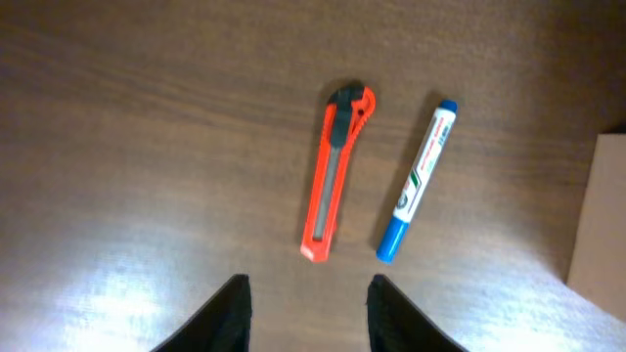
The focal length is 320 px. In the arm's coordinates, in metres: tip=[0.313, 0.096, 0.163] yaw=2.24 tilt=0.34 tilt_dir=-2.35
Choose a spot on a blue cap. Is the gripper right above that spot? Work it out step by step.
Blue cap: pixel (396, 229)
Where the gripper would land: (321, 194)
Error right in the picture ≈ 0.062 m
Error up in the picture ≈ -0.026 m
Picture right, in the arm's axes = (cos(yaw), sin(yaw)) = (cos(2.24), sin(2.24)) = (-0.620, 0.784)
Picture up, in the arm's axes = (-sin(yaw), cos(yaw)) = (-0.784, -0.620)
Move = error right × picture right + error up × picture up = 0.062 × (-0.620, 0.784) + (-0.026) × (-0.784, -0.620) = (-0.018, 0.065) m
Goal = tip + move = (0.313, 0.096) + (-0.018, 0.065) = (0.295, 0.161) m
Distance to move = √((-0.018)² + 0.065²) = 0.067 m
Lined up (within 0.02 m)? 0.067 ≥ 0.02, so no
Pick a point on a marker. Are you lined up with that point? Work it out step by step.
Marker: pixel (444, 116)
Where the gripper would land: (321, 194)
Error right in the picture ≈ 0.094 m
Error up in the picture ≈ 0.063 m
Picture right, in the arm's axes = (cos(yaw), sin(yaw)) = (cos(2.24), sin(2.24)) = (-0.620, 0.784)
Picture up, in the arm's axes = (-sin(yaw), cos(yaw)) = (-0.784, -0.620)
Move = error right × picture right + error up × picture up = 0.094 × (-0.620, 0.784) + 0.063 × (-0.784, -0.620) = (-0.108, 0.035) m
Goal = tip + move = (0.313, 0.096) + (-0.108, 0.035) = (0.205, 0.131) m
Distance to move = √((-0.108)² + 0.035²) = 0.114 m
Lined up (within 0.02 m)? 0.114 ≥ 0.02, so no
